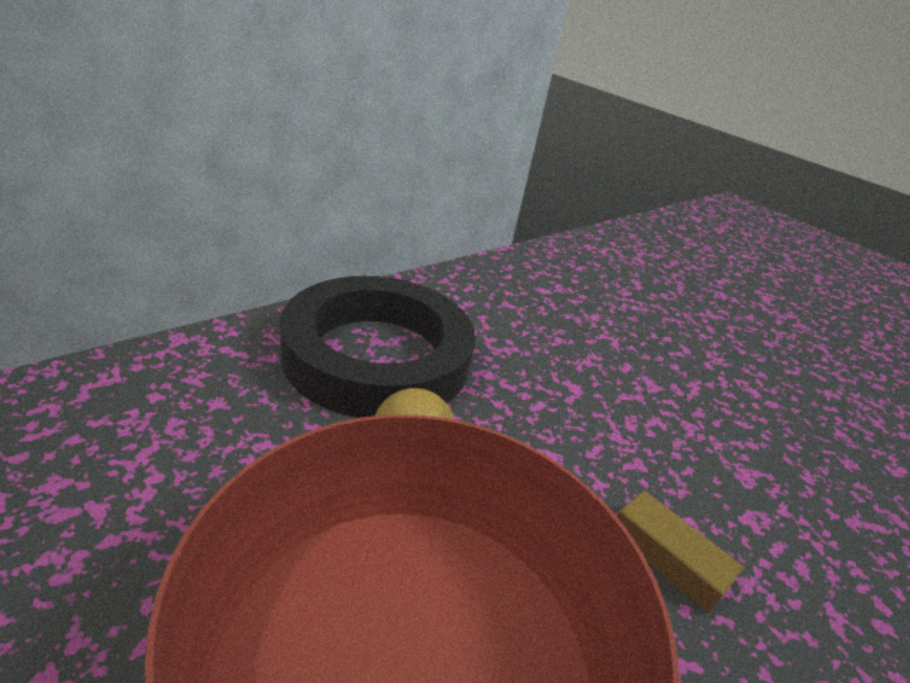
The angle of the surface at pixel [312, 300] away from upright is 89 degrees.
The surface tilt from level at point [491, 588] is 0 degrees.
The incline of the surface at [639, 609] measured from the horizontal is 87 degrees.
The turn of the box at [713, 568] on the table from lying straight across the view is 47 degrees.
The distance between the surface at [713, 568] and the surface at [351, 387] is 183 mm.
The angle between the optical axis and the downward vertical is 56 degrees.
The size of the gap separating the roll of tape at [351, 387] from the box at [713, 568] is 108 mm.
